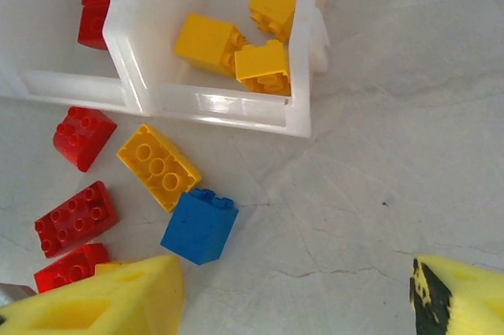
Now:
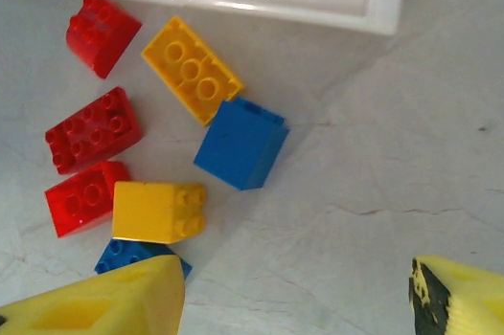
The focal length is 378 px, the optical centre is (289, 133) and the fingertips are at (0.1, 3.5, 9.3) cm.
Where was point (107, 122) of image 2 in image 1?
[89, 212]
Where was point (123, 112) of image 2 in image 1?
[102, 202]
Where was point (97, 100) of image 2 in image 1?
[80, 193]
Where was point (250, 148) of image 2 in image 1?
[204, 230]
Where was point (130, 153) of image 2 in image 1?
[108, 235]
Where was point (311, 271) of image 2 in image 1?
[261, 327]
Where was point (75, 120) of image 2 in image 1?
[61, 210]
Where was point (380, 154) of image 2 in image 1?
[310, 227]
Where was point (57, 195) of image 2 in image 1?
[45, 277]
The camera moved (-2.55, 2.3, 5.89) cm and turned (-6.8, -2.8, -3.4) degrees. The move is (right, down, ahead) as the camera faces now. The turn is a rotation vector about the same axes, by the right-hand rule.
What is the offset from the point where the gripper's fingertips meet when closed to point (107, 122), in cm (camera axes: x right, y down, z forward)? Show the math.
Match in image 1: (89, 212)
Lens distortion: small
With the camera's turn undone = (89, 212) rotated by (6.8, 2.8, 3.4) degrees = (112, 154)
Disparity in y = 154 - 122 = 32 px
Pixels from centre = 154 - 133 = 21 px
Depth = (focal length × move down - pixels from centre × move ahead) / disparity = (378 × 2.3 - 21 × 5.89) / 32 = (869.4 - 123.69) / 32 = 745.71 / 32 = 23.3 cm
Right of the camera = (x - centre x) × depth / focal length = (107 - 289) × 23.3 / 378 = -11.2 cm
Down from the camera = (y - centre y) × depth / focal length = (122 - 133) × 23.3 / 378 = -0.7 cm
Offset = (right, down, depth) - fingertips = (-11.2, -0.7, 23.3) - (0.1, 3.5, 9.3) = (-11.3, -4.2, 14.0) cm
Between the fingers? no
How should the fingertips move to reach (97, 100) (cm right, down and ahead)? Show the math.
Match in image 1: (80, 193)
Lens distortion: small
With the camera's turn undone = (80, 193) rotated by (6.8, 2.8, 3.4) degrees = (104, 135)
Disparity in y = 135 - 100 = 35 px
Pixels from centre = 135 - 133 = 2 px
Depth = (focal length × move down - pixels from centre × move ahead) / disparity = (378 × 2.3 - 2 × 5.89) / 35 = (869.4 - 11.78) / 35 = 857.62 / 35 = 24.5 cm
Right of the camera ≈ -12.6 cm
Down from the camera ≈ -2.1 cm
Offset = (right, down, depth) - fingertips = (-12.6, -2.1, 24.5) - (0.1, 3.5, 9.3) = (-12.7, -5.6, 15.2) cm
Between the fingers? no
